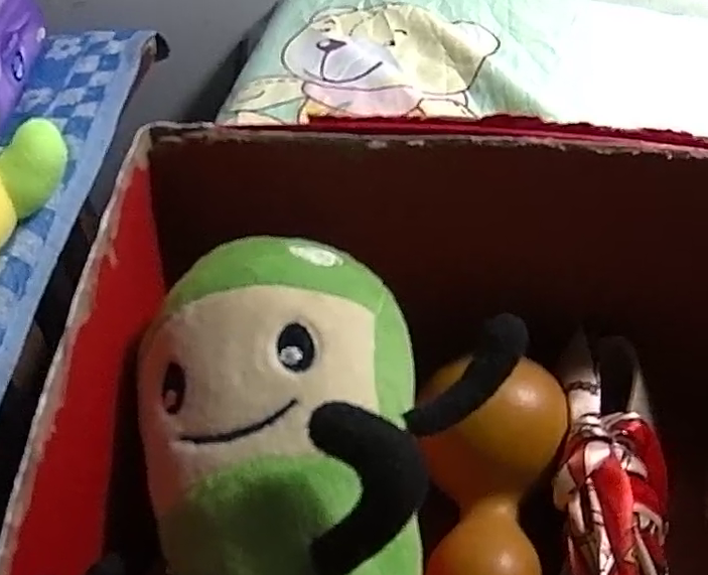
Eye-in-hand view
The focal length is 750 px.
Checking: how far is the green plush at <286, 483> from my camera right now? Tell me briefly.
About 0.157 m from the camera.
